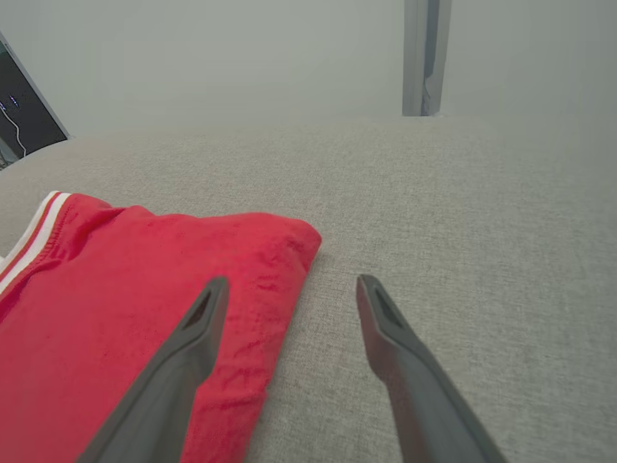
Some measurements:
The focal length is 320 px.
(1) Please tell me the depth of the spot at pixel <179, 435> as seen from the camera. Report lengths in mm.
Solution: 63 mm.
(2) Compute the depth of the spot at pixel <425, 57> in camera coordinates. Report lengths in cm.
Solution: 56.9 cm.
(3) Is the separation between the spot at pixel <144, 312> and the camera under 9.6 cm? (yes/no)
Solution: No.
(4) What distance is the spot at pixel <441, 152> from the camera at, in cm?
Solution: 27.3 cm.
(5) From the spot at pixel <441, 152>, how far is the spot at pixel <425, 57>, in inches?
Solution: 15.2 in.
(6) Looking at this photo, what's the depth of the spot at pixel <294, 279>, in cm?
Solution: 16.2 cm.
